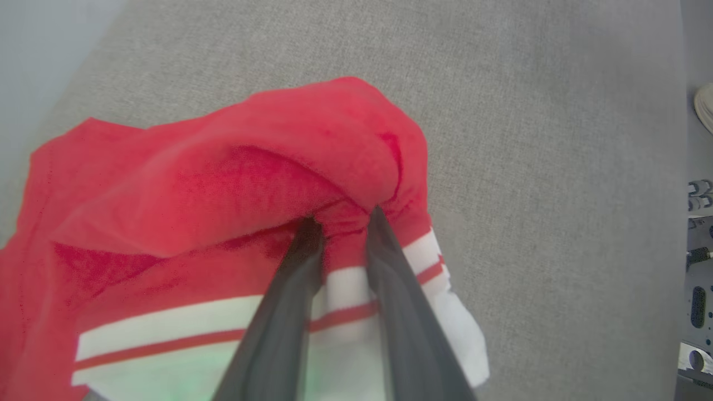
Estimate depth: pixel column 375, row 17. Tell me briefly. Estimated at 20.3cm.
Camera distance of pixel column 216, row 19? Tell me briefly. Maybe 20.7cm.
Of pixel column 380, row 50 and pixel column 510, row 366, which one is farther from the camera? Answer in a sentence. Pixel column 380, row 50 is the more distant one.
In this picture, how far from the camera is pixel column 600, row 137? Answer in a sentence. It's about 18.4cm away.
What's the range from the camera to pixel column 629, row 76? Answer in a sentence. That's 20.0cm.
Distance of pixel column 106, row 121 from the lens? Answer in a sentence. It's about 18.8cm away.
